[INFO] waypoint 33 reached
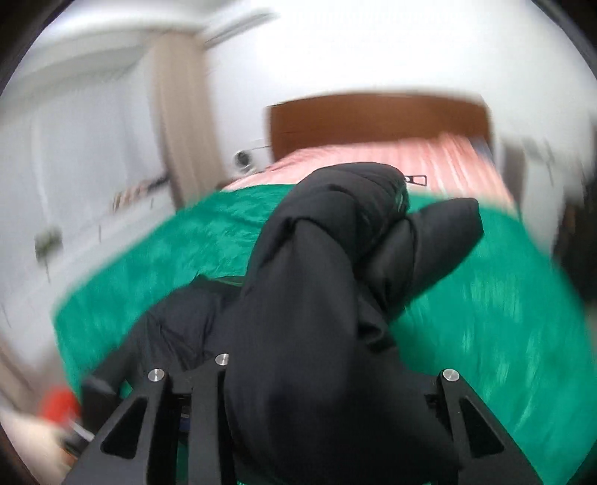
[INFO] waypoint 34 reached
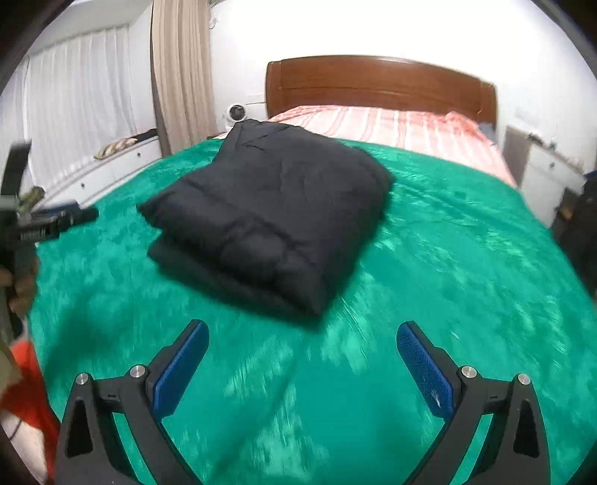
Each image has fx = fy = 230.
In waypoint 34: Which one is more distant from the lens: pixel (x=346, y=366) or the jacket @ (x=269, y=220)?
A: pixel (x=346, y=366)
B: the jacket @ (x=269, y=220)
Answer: B: the jacket @ (x=269, y=220)
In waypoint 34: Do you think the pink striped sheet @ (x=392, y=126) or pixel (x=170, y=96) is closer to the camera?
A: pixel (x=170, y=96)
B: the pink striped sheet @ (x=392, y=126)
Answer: B: the pink striped sheet @ (x=392, y=126)
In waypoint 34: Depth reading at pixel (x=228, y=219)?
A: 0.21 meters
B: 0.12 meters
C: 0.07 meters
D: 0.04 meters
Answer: A: 0.21 meters
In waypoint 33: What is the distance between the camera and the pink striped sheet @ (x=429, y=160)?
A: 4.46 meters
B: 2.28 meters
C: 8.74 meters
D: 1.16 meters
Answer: D: 1.16 meters
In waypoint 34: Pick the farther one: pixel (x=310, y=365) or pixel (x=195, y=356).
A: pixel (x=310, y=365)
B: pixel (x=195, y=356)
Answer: A: pixel (x=310, y=365)
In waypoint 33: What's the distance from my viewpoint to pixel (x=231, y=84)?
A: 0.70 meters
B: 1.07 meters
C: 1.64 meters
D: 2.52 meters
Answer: C: 1.64 meters
